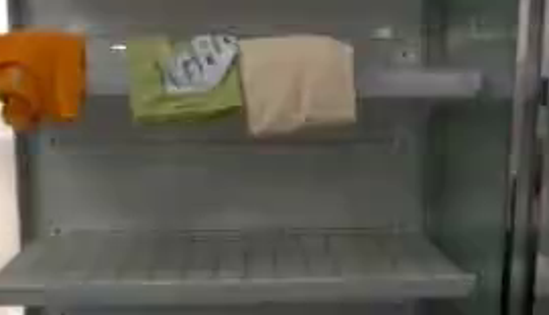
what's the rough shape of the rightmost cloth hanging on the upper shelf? roughly rectangular
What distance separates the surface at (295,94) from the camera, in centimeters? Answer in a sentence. The distance between the lens and the surface at (295,94) is 117.9 cm.
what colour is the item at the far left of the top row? It's orange.
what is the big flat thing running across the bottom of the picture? an empty shelf
